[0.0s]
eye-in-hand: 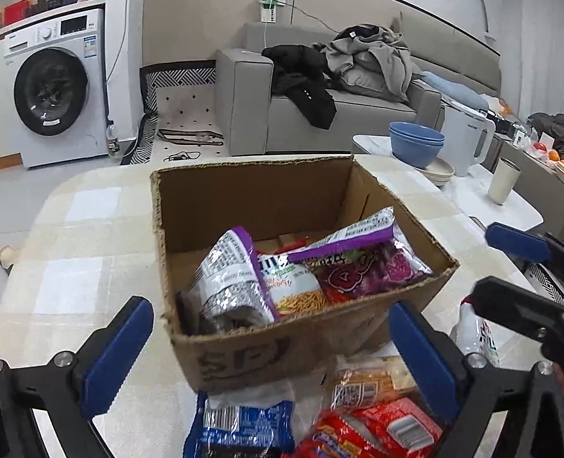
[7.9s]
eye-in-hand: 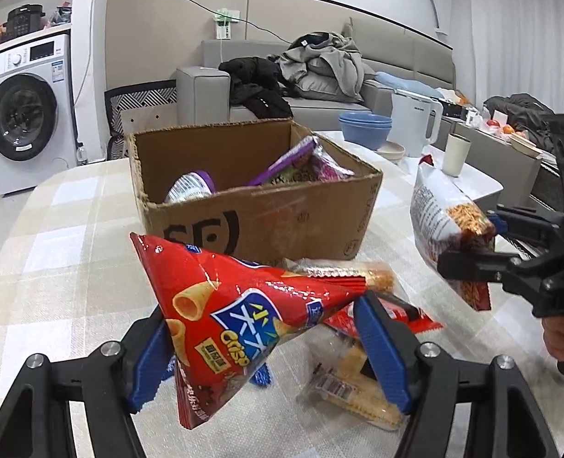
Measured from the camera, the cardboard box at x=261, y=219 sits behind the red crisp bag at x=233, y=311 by 14.6 cm.
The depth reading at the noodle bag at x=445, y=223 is 19.8 cm.
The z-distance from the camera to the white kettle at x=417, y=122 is 113.4 cm.
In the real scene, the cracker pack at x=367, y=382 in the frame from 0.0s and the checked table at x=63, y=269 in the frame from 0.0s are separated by 39.9 cm, point to point.
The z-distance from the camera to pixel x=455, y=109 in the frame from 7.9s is 154.1 cm.
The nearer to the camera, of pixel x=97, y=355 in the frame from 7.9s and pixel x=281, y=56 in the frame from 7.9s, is pixel x=97, y=355 in the frame from 7.9s.
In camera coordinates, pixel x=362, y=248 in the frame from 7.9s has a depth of 39.3 cm.
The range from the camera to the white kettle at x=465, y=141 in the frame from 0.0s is 97.1 cm.
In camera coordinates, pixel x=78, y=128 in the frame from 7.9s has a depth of 161.6 cm.
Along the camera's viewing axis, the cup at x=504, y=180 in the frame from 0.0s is 84.3 cm out.
